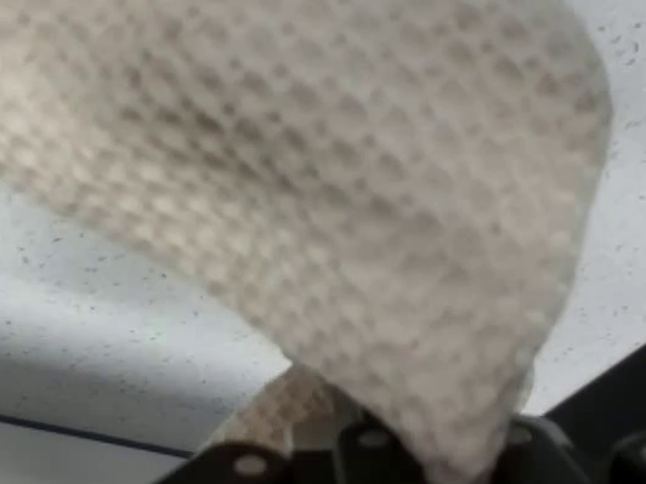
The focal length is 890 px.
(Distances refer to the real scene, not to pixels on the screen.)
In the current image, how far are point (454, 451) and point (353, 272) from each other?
2.8cm

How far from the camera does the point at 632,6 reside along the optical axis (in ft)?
1.022

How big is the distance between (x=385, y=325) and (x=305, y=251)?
1.5 cm

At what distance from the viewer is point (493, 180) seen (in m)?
0.120

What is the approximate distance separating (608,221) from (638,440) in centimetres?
27.2

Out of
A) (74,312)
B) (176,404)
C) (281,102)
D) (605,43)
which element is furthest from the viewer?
(176,404)

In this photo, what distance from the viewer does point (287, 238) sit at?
122mm

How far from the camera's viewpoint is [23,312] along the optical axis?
370 millimetres

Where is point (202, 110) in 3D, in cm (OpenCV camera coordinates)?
(-1.6, -1.7, 11.8)

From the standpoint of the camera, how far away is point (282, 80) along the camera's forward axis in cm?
11.7

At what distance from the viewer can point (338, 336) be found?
0.123 meters

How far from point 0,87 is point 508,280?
7.3 centimetres

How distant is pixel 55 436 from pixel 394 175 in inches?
14.10

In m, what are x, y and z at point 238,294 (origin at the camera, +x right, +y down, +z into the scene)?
(-0.012, 0.008, 0.127)

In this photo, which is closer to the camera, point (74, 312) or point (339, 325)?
point (339, 325)

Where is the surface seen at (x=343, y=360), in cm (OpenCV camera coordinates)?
(0.3, 1.7, 12.3)

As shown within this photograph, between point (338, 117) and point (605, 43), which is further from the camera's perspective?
point (605, 43)

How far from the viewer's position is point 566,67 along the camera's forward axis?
12.2 cm

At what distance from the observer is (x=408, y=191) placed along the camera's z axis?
119 mm

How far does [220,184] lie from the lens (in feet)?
0.399

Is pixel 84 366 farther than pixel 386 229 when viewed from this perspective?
Yes

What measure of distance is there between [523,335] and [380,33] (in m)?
0.044

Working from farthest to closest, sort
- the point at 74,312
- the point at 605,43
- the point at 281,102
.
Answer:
1. the point at 74,312
2. the point at 605,43
3. the point at 281,102
